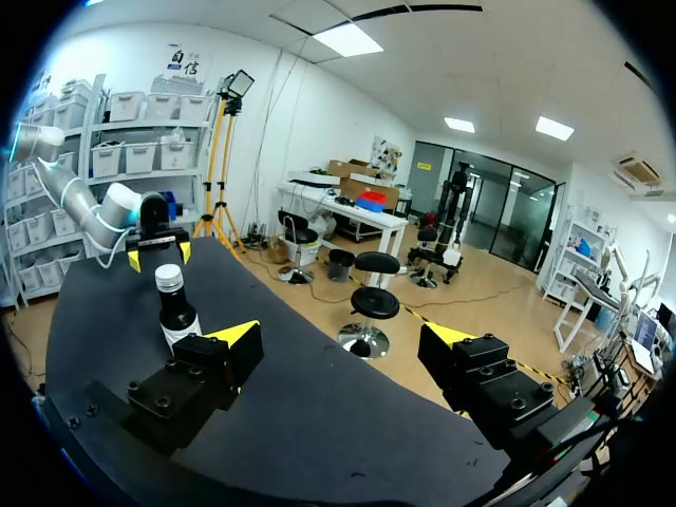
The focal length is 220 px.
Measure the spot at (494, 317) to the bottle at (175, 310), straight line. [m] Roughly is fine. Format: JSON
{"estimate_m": 2.8}
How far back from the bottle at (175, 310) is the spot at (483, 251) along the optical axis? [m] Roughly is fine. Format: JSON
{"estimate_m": 4.5}
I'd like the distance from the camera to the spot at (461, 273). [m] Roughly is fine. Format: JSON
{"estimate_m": 3.2}
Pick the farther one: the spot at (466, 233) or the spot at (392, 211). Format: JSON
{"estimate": "spot at (466, 233)"}
